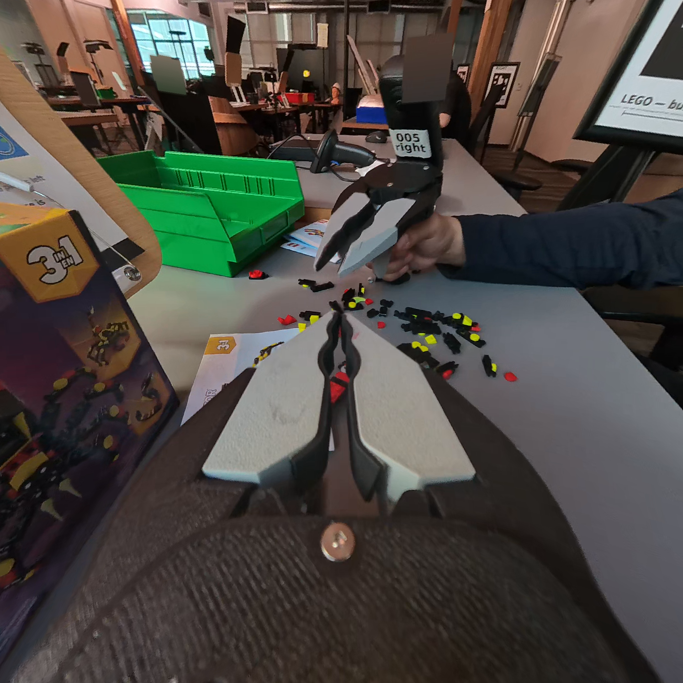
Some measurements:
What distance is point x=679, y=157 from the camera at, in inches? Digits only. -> 122.3
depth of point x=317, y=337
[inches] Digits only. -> 4.4
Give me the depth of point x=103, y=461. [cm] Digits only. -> 15.3
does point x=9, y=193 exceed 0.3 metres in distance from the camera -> no
